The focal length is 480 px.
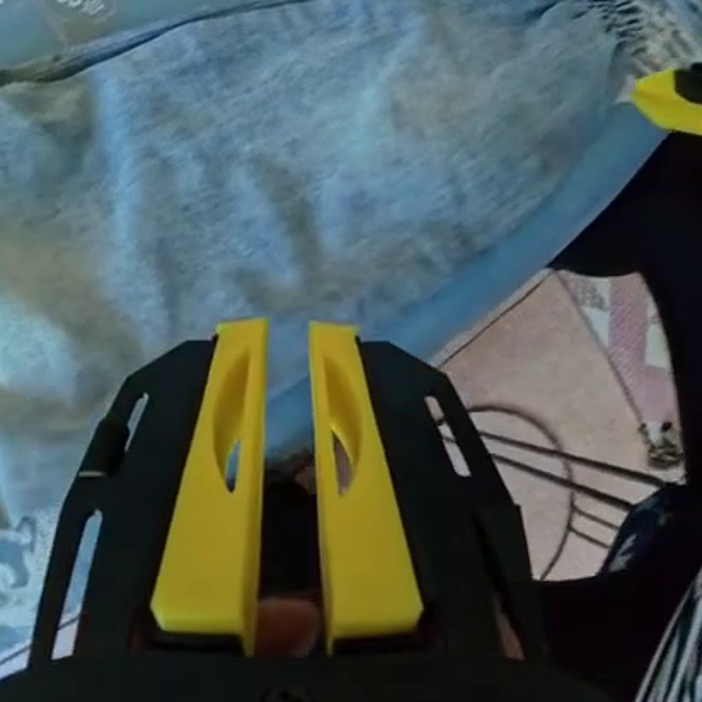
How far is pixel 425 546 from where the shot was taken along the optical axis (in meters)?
0.07

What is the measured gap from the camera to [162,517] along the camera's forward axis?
72 millimetres

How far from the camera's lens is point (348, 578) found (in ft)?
0.22

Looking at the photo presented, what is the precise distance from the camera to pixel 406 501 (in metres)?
0.08

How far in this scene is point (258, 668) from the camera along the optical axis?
5.0 cm

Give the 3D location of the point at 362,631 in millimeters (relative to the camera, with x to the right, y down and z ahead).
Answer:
(3, 41, 63)

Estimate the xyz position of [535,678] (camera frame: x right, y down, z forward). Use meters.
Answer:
(0.025, 0.042, 0.052)

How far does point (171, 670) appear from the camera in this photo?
0.05 meters

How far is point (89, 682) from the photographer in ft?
0.15

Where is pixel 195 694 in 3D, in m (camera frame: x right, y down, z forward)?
(-0.017, 0.041, 0.046)

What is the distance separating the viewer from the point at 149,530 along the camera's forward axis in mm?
70

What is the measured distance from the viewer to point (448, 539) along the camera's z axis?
7.5cm
